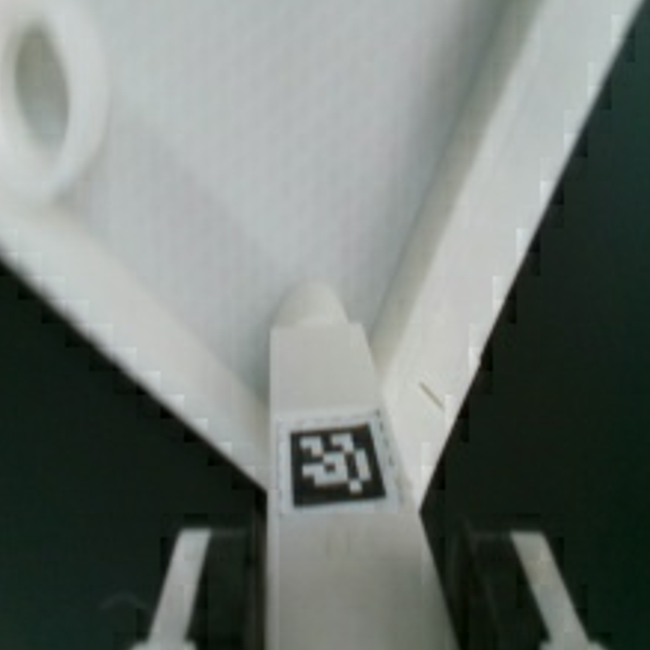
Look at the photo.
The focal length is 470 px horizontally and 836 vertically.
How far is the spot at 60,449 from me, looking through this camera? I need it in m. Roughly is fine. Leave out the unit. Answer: 0.18
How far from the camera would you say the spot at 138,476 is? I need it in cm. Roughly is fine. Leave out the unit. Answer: 19
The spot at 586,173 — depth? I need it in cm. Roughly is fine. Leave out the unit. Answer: 19
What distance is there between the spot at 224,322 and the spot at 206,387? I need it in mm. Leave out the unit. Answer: 16
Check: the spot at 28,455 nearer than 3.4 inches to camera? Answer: No.
